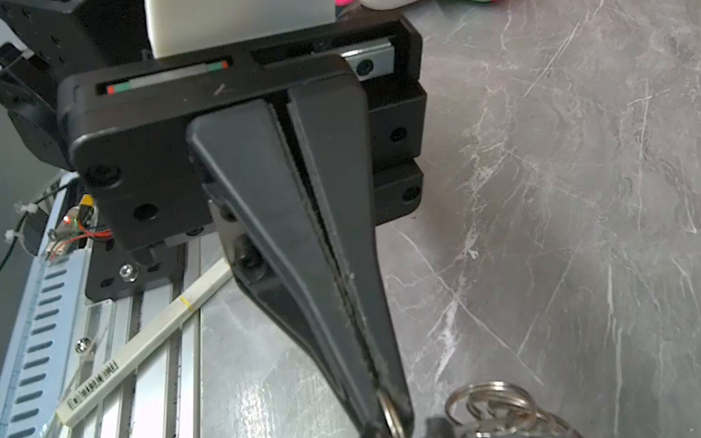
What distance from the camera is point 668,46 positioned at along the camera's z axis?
0.401 metres

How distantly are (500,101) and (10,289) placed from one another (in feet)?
1.377

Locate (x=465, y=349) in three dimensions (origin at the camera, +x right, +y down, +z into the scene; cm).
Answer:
(7.4, 7.5, 30.3)

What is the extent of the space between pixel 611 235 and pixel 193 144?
301 mm

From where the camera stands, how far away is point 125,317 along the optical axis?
37.3cm

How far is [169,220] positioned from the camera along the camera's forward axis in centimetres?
14.9

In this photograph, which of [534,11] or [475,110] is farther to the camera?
[534,11]

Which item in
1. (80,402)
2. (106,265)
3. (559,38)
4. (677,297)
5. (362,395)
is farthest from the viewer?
(559,38)

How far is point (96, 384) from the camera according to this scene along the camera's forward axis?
0.336 meters

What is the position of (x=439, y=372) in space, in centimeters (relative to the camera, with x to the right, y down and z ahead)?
(5.7, 8.7, 30.0)

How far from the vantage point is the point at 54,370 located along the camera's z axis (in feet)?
1.187

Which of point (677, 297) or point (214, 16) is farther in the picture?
point (677, 297)

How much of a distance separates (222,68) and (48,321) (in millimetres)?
331

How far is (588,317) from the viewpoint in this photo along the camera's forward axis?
29.4cm

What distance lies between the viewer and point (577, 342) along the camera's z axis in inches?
11.37

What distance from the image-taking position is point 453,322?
0.314 meters

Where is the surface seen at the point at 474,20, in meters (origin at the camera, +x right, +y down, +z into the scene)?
(0.133, -0.197, 0.479)

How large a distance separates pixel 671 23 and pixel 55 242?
0.572 m

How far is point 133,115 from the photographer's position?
11.8 centimetres

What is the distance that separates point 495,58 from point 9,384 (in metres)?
0.450

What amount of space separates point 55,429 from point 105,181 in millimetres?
275

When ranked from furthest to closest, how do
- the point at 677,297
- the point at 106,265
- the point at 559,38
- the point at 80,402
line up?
the point at 559,38
the point at 106,265
the point at 80,402
the point at 677,297

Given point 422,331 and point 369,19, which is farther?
point 422,331
